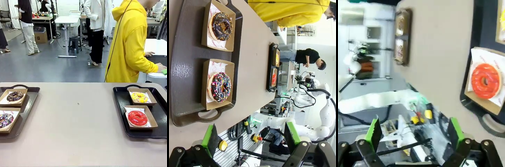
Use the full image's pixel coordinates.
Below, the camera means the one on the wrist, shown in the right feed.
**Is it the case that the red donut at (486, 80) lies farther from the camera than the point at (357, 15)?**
No.

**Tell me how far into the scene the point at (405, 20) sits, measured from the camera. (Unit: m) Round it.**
0.73 metres.

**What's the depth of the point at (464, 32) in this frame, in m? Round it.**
0.39 metres.

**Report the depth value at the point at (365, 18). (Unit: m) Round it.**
3.51 metres.

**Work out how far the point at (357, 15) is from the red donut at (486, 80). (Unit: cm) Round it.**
441 centimetres.

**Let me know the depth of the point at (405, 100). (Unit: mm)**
1005 millimetres.

